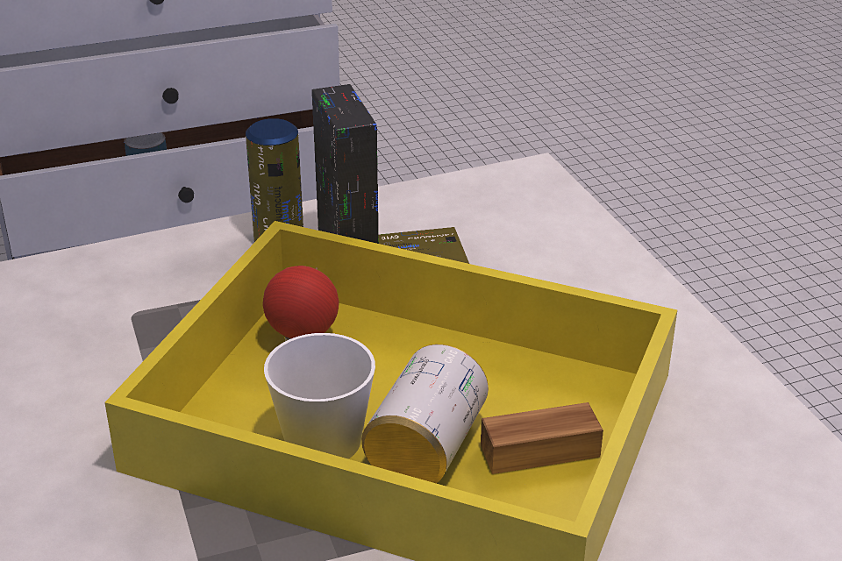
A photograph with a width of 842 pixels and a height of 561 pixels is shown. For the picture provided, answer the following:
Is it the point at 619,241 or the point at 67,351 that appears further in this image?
the point at 619,241

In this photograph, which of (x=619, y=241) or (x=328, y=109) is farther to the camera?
(x=619, y=241)

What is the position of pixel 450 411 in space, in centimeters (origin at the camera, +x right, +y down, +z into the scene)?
(2.4, 10.6, 104.5)

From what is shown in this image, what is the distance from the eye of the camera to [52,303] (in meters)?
1.279

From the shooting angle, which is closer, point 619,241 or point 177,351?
point 177,351

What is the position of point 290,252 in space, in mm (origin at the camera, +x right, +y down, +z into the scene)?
(-128, -27, 1267)

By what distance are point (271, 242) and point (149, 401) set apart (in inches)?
8.96

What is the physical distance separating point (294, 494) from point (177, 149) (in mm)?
1323

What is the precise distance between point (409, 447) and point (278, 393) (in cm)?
11.3

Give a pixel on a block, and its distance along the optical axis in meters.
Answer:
[540, 437], 1.065 meters

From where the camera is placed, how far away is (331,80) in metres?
2.315

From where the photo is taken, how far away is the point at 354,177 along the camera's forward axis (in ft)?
4.008

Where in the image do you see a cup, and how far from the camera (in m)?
[321,378], 1.115 m

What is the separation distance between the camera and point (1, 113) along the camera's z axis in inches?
84.23

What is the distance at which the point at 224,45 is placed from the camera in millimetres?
2208

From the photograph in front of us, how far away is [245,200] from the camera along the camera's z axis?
2.326 metres

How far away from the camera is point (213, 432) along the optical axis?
100.8cm

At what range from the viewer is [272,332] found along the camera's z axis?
4.058 ft

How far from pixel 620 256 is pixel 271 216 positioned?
0.367 meters
